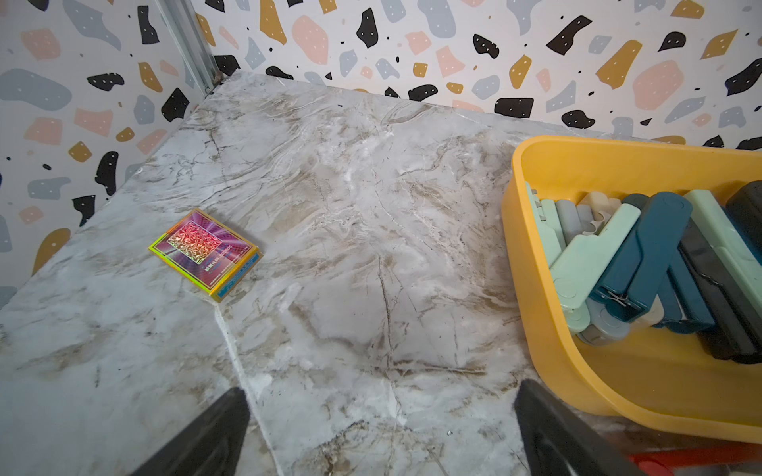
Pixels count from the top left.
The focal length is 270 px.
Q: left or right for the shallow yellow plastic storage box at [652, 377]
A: right
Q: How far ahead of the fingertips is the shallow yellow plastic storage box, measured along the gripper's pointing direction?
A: around 9.0 cm
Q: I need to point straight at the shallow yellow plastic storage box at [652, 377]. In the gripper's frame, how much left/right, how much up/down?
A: 23.1 cm right and 10.4 cm down
